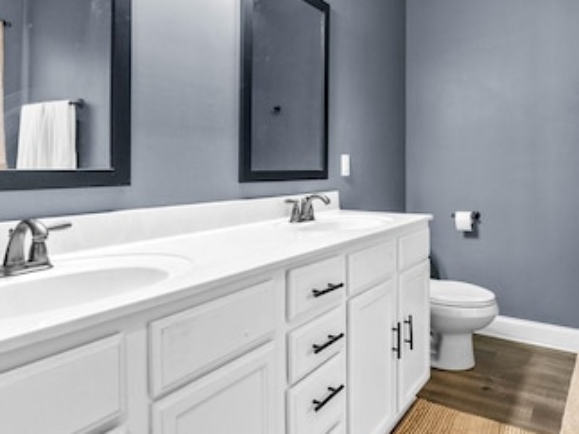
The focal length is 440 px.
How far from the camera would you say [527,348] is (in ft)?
8.13

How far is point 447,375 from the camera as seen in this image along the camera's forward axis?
7.34ft

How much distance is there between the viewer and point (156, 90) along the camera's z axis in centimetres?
141

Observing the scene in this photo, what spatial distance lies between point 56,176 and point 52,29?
0.38m

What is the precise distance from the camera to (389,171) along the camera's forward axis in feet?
8.94

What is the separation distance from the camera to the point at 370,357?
61.2 inches

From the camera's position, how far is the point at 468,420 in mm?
1839

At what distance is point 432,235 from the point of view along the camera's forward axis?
283 cm

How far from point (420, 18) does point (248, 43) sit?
5.44ft

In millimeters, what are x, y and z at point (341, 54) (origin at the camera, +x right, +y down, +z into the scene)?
(290, -867, 2210)

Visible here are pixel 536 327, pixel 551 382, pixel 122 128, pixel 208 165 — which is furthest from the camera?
pixel 536 327

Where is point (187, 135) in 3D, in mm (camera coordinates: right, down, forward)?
(-321, -282, 1505)

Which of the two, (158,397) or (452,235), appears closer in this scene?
(158,397)

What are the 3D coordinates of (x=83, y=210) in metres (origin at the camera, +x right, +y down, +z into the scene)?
(-0.53, -0.03, 1.28)

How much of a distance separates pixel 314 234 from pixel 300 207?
35cm

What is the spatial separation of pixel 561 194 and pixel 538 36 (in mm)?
948

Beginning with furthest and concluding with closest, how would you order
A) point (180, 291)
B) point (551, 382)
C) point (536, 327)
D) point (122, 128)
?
point (536, 327) > point (551, 382) > point (122, 128) > point (180, 291)

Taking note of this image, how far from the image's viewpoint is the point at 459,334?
7.43 ft

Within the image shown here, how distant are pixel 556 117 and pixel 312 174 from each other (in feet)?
4.92

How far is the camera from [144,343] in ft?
2.73

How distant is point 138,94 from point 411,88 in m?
2.02

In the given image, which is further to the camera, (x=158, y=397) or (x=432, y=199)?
(x=432, y=199)

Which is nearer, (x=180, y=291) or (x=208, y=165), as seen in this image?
(x=180, y=291)
